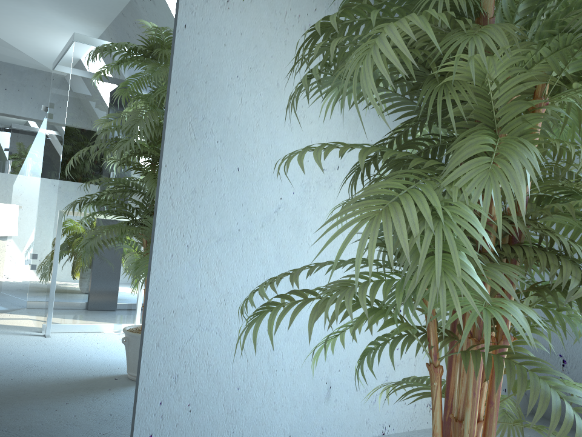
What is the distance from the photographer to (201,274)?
6.34 ft

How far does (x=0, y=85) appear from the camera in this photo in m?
1.60

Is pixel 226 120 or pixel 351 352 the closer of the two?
pixel 226 120

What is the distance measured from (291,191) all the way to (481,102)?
1.18m

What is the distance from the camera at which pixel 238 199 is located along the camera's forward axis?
2.00 m

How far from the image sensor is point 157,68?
184 cm

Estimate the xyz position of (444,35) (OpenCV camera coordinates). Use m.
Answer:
(0.28, -0.33, 0.98)

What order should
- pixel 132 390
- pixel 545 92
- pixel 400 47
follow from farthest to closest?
pixel 132 390, pixel 545 92, pixel 400 47

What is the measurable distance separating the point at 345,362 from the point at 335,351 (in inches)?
3.1

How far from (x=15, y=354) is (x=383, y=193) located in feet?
4.43

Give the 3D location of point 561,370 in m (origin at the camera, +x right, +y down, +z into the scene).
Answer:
(1.32, 0.74, 2.62)

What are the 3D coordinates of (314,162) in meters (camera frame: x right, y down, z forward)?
(0.09, -0.23, 2.17)

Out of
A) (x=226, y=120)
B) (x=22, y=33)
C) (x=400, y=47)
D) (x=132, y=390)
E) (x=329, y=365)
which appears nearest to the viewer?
(x=400, y=47)

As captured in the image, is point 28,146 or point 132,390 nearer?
point 28,146

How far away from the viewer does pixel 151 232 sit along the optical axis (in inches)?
72.7

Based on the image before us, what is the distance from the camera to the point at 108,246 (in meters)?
1.77

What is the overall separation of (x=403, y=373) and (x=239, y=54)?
5.15 feet

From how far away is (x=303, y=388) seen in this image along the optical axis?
2177 millimetres

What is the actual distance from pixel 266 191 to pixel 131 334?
0.71m

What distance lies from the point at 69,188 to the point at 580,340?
7.32 feet

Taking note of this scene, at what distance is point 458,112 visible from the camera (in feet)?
3.37

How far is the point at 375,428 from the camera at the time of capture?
2386mm

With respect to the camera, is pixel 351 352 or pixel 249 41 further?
pixel 351 352
